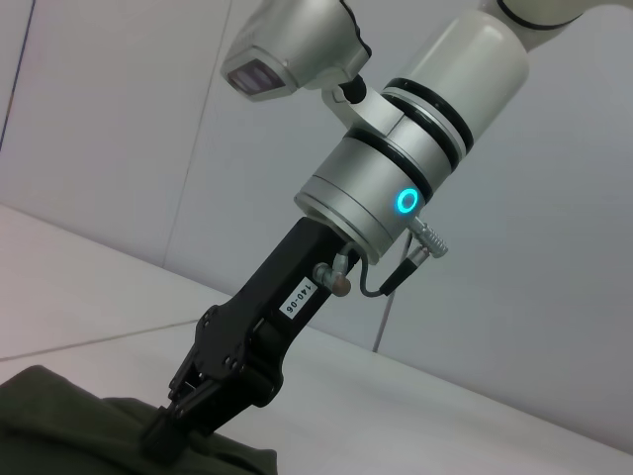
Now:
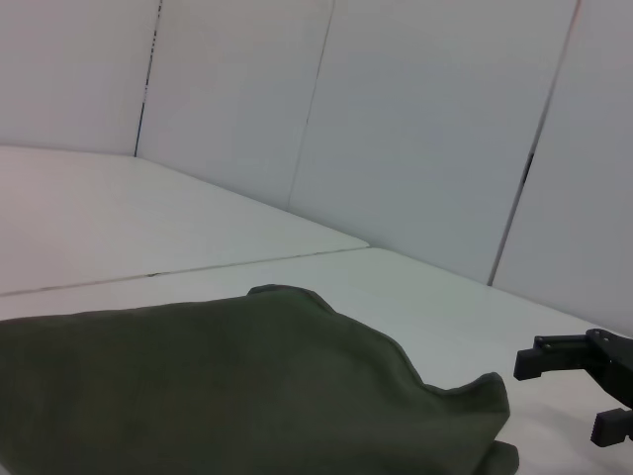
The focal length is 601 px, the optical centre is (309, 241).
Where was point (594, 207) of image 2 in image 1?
[475, 274]
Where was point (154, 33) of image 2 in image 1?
[16, 66]
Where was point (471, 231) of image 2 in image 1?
[357, 294]
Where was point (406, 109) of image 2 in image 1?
[293, 166]
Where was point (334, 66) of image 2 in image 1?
[218, 117]
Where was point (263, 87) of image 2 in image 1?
[139, 133]
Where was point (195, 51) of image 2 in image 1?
[63, 89]
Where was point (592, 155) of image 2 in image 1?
[473, 223]
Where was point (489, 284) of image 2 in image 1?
[374, 350]
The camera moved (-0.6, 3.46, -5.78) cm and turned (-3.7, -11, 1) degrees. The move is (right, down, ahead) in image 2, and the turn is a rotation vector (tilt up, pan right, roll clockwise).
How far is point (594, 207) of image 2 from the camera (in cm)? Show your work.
Same point in image 1: (475, 274)
Lens distortion: small
With the camera's turn undone = (475, 274) rotated by (3.7, 11, -1) degrees = (608, 232)
Parallax in y = 232 − 207 = 25 px
Pixels from centre = 232 − 241 = -9 px
Depth = (focal length × move down − pixels from centre × move ahead) ÷ parallax = (601 × 3.46 − (-9) × (-5.78)) ÷ 25 = (2079.46 − 52.02) ÷ 25 = 2027.44 ÷ 25 = 81.1 cm
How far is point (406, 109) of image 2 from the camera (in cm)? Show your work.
Same point in image 1: (293, 166)
Lens distortion: small
With the camera's turn undone = (293, 166) rotated by (3.7, 11, -1) degrees = (408, 124)
Parallax in y = 124 − 109 = 15 px
Pixels from centre = 124 − 241 = -117 px
Depth = (focal length × move down − pixels from centre × move ahead) ÷ parallax = (601 × 3.46 − (-117) × (-5.78)) ÷ 15 = (2079.46 − 676.26) ÷ 15 = 1403.2 ÷ 15 = 93.5 cm
